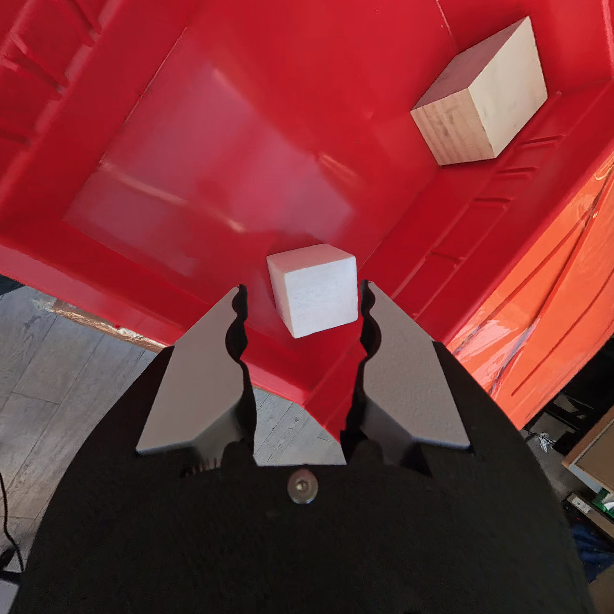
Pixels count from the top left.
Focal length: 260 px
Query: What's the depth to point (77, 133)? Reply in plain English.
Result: It's 11.7 cm away.
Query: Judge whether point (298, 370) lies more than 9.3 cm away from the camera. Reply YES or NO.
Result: YES
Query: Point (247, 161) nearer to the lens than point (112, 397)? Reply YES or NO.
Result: YES
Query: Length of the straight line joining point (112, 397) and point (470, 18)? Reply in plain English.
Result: Estimated: 153.5 cm.
